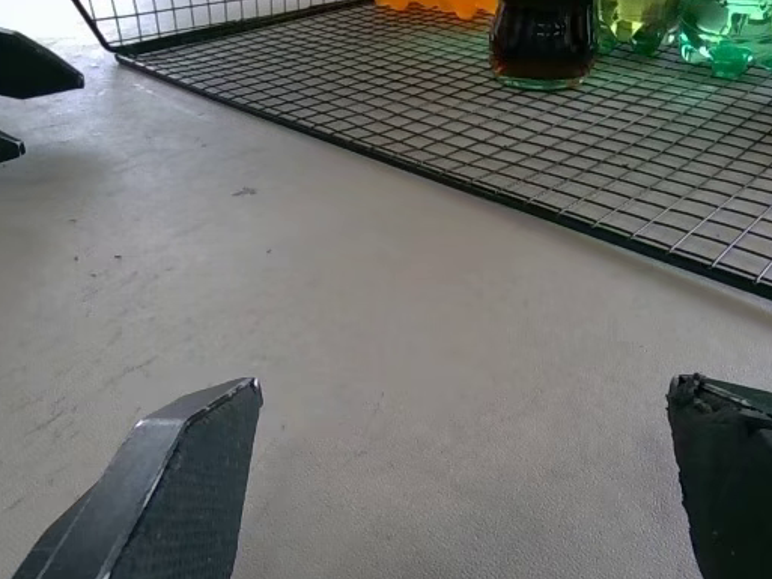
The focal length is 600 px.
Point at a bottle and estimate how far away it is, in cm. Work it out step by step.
Position in the image: (542, 29)
Endpoints: (491, 35), (595, 35)
Size in pixels = 595 − 491 = 104 px
Real size ≈ 5.2 cm
Distance = focal length × real size / size in pixels = 600 × 5.2 / 104 = 30.0 cm
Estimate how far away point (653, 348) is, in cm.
15.0
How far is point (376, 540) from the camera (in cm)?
11.2
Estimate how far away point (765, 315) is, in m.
0.159
